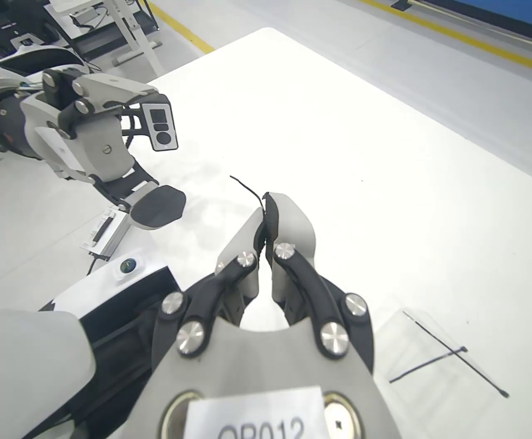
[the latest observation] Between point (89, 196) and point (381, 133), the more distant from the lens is point (89, 196).
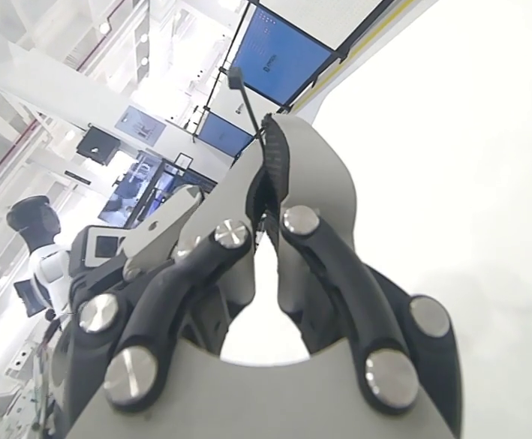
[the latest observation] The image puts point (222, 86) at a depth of 404.6 cm.
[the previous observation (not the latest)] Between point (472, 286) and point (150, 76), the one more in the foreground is point (472, 286).
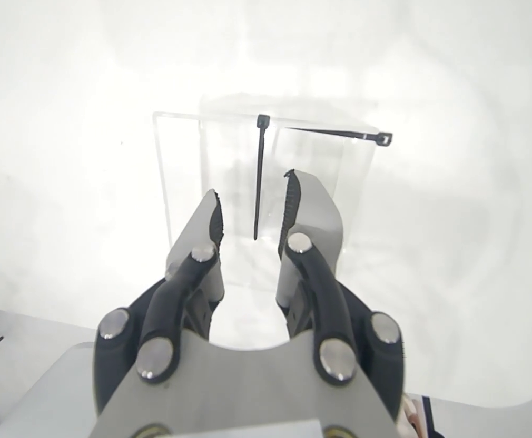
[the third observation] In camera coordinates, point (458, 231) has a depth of 14.8 cm.
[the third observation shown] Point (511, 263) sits 15.3 cm from the camera.
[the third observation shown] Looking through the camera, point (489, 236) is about 14.6 cm away.
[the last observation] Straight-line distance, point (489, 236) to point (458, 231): 1.7 cm.
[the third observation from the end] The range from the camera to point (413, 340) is 24.9 cm.
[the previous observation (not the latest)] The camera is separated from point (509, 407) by 18.6 cm.
